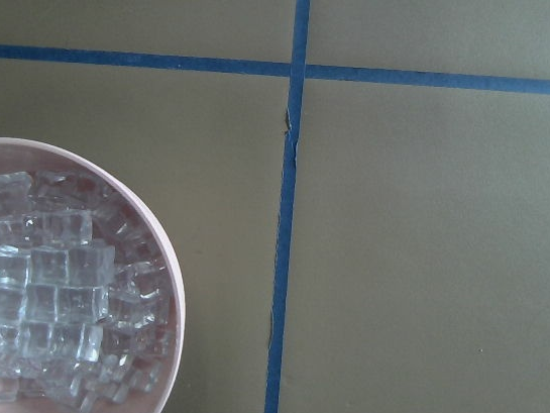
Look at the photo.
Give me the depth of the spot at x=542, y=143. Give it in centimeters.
34cm.
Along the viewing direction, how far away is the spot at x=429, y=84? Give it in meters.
I'd estimate 0.34m.
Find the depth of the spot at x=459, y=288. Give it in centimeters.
The spot at x=459, y=288 sits about 35cm away.
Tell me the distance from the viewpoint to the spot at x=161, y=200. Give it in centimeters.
Estimated at 35cm.
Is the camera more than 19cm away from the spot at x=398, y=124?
Yep.
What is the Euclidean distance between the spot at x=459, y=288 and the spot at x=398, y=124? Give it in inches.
I'd say 5in.
